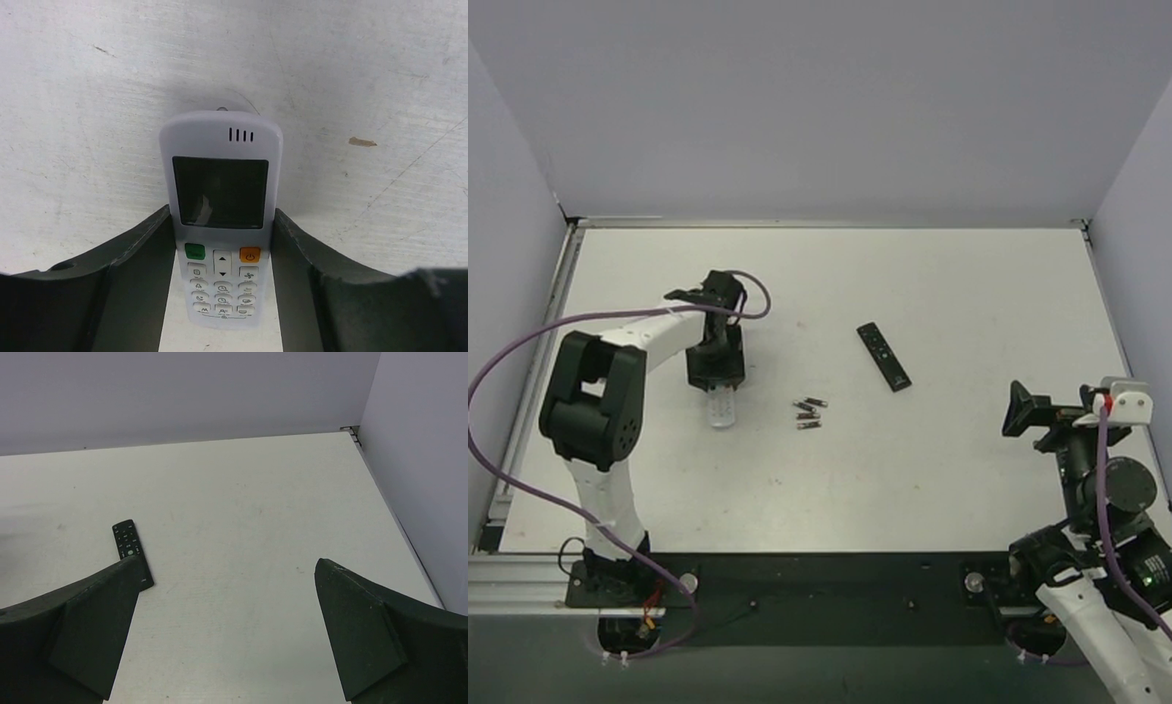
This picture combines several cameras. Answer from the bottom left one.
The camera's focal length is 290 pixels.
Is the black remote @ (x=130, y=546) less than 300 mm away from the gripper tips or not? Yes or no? no
